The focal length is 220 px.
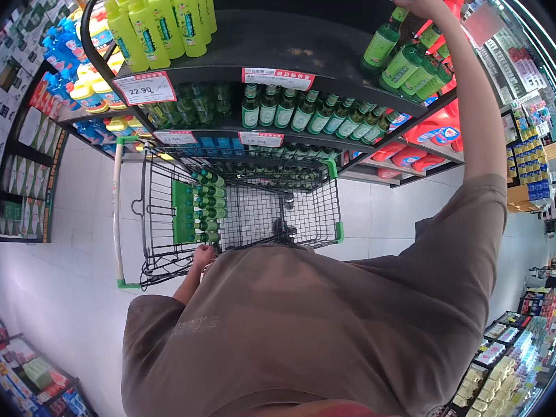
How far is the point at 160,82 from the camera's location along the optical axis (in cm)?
35.2

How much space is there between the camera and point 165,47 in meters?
0.302

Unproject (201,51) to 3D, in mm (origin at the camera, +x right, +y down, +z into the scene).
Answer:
(-162, -332, 341)

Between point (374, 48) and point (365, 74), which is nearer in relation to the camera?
point (374, 48)

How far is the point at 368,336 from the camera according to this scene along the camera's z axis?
0.651ft

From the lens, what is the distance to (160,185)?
0.712m

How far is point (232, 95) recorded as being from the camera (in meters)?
0.580

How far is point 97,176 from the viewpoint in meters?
1.249

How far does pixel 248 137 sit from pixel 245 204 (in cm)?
50.4

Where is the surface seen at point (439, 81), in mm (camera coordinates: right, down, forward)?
(363, -282, 311)

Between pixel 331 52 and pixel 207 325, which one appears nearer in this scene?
pixel 207 325

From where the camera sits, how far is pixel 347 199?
1.655m

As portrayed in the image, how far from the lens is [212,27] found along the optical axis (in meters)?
0.342

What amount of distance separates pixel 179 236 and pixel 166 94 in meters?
0.566

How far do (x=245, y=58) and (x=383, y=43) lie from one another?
0.975 ft

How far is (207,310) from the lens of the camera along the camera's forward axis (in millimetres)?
275

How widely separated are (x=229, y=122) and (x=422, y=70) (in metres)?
0.577

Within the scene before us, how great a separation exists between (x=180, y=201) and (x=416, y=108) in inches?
34.42

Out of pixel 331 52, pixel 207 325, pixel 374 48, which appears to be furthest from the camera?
pixel 331 52

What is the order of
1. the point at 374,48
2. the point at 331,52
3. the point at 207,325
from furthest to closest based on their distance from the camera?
the point at 331,52 → the point at 374,48 → the point at 207,325

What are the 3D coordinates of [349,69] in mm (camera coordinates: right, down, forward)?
(166, -321, 400)

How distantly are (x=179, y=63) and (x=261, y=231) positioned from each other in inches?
36.50
